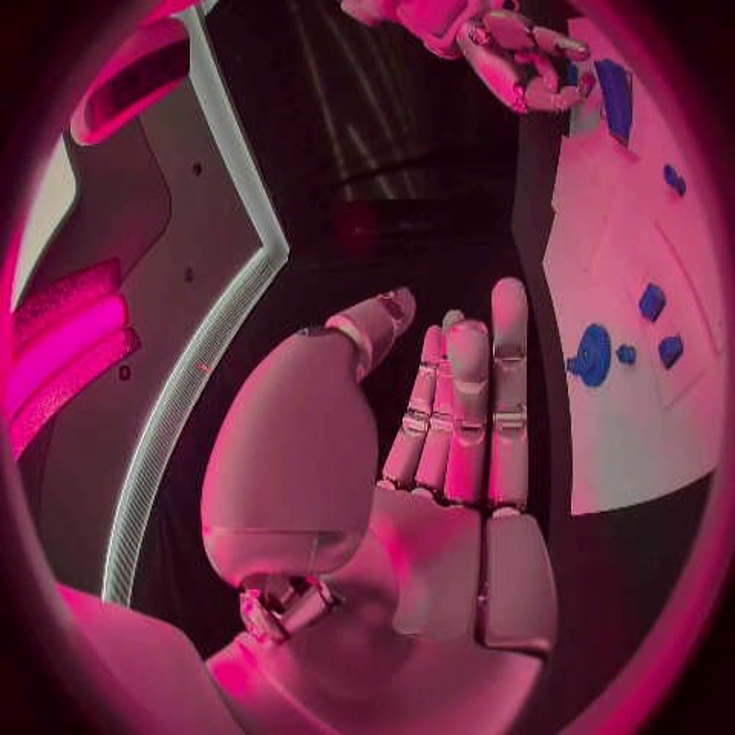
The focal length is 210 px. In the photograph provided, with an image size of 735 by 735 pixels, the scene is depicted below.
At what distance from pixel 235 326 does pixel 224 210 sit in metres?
0.613

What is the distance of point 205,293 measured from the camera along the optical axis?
1.033m

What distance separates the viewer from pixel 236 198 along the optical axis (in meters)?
1.006

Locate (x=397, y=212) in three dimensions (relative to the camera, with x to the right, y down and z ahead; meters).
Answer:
(0.166, -0.797, 1.197)

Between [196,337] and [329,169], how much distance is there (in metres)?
1.258

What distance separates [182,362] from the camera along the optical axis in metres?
0.953

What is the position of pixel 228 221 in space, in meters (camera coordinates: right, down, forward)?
(-0.904, -0.742, 1.021)

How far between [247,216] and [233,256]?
238 mm

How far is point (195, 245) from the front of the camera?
0.886m

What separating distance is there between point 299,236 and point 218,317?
32.36 inches

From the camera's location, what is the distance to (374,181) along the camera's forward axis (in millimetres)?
1164

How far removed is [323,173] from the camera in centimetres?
121.7

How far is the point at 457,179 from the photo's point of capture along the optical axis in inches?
36.95

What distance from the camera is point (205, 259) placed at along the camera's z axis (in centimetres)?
97.3

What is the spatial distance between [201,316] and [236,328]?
24.6 cm

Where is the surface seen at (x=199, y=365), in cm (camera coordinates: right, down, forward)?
(-105.1, -0.9, 102.6)

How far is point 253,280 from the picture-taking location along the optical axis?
50.51 inches

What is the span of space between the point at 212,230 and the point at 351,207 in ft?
3.066
